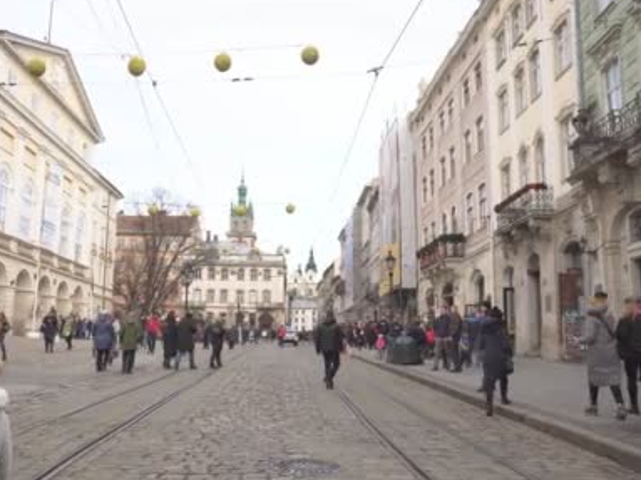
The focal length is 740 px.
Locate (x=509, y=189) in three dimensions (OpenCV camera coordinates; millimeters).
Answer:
(7597, -2023, 30122)

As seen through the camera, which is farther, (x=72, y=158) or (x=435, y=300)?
(x=72, y=158)

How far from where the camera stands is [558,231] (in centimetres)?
2491

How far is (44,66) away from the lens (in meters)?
16.1

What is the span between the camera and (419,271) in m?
45.8

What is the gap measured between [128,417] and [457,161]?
29.4 m

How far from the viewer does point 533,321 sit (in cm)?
2788

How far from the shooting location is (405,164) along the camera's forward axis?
49813mm

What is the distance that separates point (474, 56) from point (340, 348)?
861 inches

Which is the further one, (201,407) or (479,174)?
(479,174)

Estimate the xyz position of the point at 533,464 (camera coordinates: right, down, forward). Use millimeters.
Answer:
(2148, 2270, 7611)

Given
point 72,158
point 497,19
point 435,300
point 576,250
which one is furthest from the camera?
point 72,158

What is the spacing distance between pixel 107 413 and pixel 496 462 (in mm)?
6232

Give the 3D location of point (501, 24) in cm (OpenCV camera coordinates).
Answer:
(755, -904, 3124)

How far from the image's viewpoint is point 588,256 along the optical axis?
22.7 meters

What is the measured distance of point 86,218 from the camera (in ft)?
217

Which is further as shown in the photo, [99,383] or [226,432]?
[99,383]

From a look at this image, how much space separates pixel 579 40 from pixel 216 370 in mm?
15451

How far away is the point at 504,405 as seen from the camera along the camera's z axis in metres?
12.1

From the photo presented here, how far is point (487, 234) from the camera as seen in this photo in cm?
3198

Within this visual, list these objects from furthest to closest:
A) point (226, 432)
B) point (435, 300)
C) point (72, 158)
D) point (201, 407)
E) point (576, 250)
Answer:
point (72, 158), point (435, 300), point (576, 250), point (201, 407), point (226, 432)

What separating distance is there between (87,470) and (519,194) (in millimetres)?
21565

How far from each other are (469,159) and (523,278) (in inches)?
363
